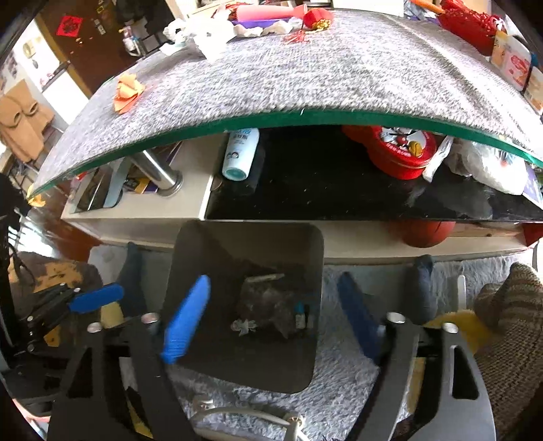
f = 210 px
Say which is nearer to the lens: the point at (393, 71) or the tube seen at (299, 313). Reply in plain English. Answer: The nearer one is the point at (393, 71).
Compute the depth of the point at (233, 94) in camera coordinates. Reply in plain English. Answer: I'd estimate 4.4 inches.
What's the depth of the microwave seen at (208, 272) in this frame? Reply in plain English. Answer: I can't tell, because I don't see any microwave.
